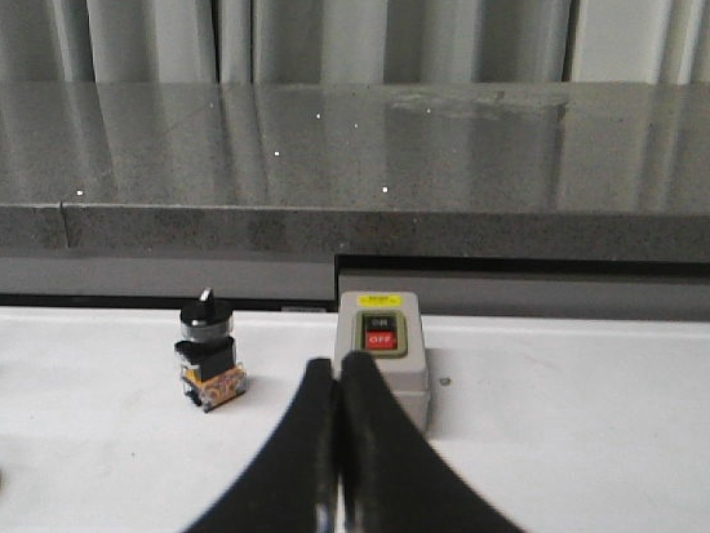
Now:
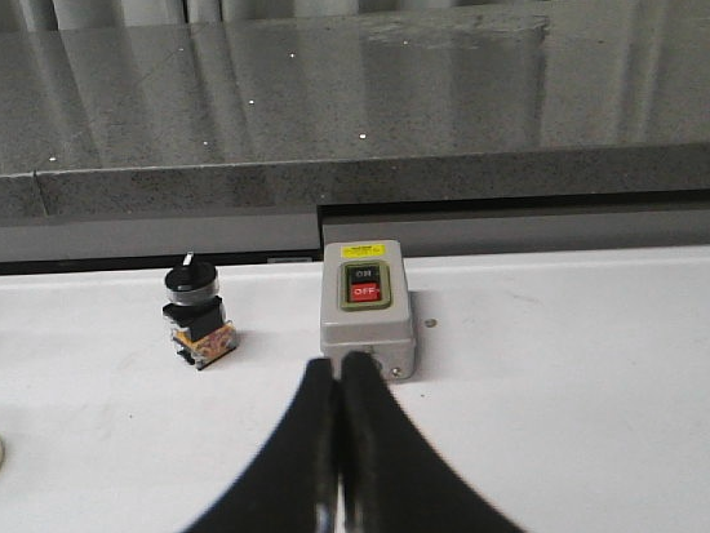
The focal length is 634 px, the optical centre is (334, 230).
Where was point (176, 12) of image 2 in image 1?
[209, 72]
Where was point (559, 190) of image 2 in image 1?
[579, 254]
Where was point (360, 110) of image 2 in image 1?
[383, 167]
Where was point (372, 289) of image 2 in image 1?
[388, 338]
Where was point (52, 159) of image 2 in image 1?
[79, 193]
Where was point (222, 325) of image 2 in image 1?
[233, 367]
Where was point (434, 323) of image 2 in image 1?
[448, 381]
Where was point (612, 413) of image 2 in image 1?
[632, 483]
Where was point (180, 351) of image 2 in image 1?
[187, 392]
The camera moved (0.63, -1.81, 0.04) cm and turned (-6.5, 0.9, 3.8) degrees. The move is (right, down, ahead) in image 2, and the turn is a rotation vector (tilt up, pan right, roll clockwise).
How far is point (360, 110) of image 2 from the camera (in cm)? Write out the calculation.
Match in image 1: (383, 167)
Lens distortion: small
Corrected for the turn = (383, 167) rotated by (6.5, -0.9, -3.8) degrees = (367, 91)
Shift in y = 91 - 110 = -19 px
Pixels from centre = 91 - 230 = -139 px
Depth = (focal length * move down - pixels from centre * move ahead) / shift = (634 * (-1.81) - (-139) * 0.04) / (-19) = (-1147.54 - (-5.56)) / (-19) = -1141.98 / (-19) = 60.1 cm
